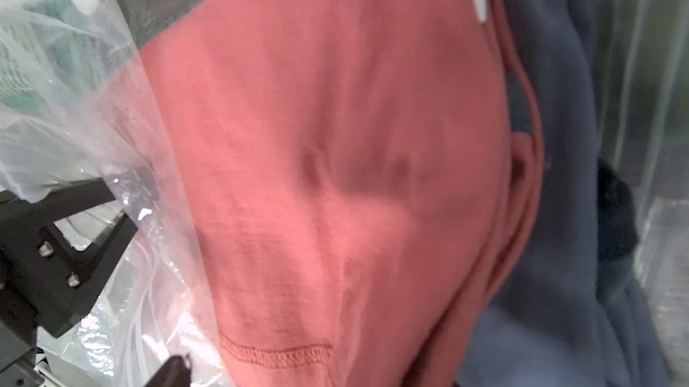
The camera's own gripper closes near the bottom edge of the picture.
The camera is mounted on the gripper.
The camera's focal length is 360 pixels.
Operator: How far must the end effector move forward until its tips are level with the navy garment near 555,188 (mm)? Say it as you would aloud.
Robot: twenty-two millimetres
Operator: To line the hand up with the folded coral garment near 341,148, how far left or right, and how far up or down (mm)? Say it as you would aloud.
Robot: seven millimetres to the right, forty-two millimetres up
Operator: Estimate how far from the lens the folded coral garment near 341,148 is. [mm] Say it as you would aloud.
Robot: one hundred thirteen millimetres
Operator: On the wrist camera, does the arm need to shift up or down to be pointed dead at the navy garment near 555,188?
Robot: up
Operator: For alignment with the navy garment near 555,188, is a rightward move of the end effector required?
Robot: yep
